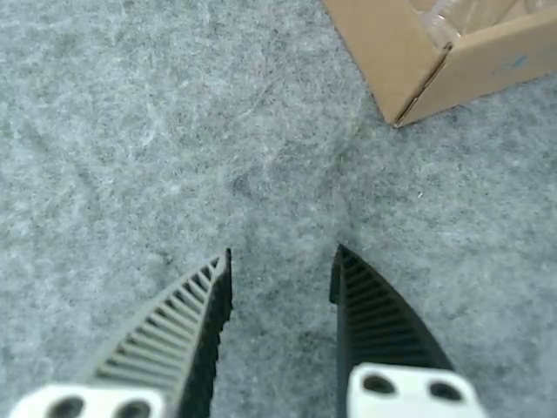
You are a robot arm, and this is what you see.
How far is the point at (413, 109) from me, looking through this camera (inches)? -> Approx. 6.7 in.
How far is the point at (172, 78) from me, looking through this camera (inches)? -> Approx. 7.2 in.
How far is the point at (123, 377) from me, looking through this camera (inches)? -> Approx. 3.2 in.
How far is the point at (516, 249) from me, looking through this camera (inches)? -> Approx. 6.6 in.
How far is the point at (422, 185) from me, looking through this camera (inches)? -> Approx. 6.8 in.
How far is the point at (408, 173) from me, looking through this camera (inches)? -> Approx. 6.9 in.
